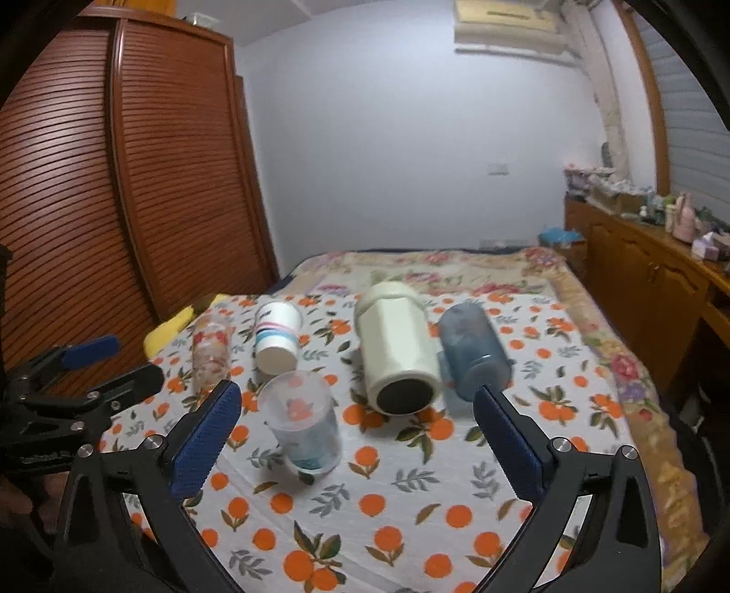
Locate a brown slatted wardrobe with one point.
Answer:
(114, 205)

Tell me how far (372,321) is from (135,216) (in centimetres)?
87.5

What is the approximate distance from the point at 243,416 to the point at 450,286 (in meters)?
0.983

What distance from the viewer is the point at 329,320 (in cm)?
45.0

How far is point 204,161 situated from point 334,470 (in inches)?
48.39

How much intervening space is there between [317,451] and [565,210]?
245.2 cm

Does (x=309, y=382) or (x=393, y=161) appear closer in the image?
(x=309, y=382)

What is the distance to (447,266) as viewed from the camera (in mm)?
1280

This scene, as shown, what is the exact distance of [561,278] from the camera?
3.176ft

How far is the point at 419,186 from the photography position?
6.605 feet

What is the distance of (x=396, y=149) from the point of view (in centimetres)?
191.4

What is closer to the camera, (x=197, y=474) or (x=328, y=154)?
(x=197, y=474)

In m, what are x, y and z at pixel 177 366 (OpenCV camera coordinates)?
(-0.289, 0.103, 0.378)

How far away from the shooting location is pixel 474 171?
1.852m

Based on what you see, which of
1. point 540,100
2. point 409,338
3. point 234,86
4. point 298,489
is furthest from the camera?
point 540,100

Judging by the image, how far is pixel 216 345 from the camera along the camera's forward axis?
33.2 cm

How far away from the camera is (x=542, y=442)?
6.4 cm

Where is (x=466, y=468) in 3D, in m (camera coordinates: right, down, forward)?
(0.094, 0.143, 0.198)
